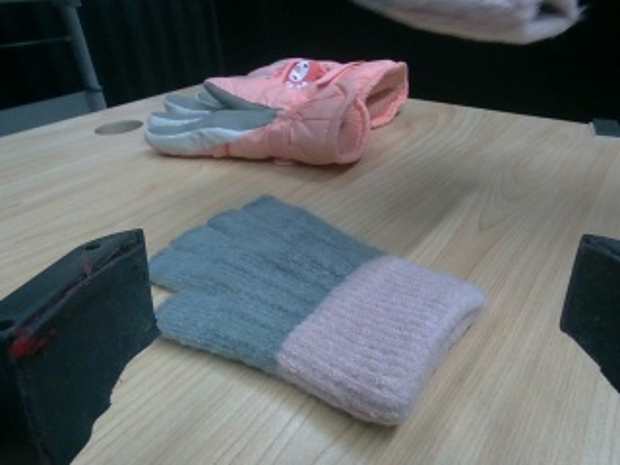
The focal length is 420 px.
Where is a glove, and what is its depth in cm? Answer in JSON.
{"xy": [287, 113], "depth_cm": 33.3}
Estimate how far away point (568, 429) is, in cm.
14.0
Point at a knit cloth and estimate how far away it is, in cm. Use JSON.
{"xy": [295, 301], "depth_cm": 18.3}
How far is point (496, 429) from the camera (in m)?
0.142
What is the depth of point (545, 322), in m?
0.182
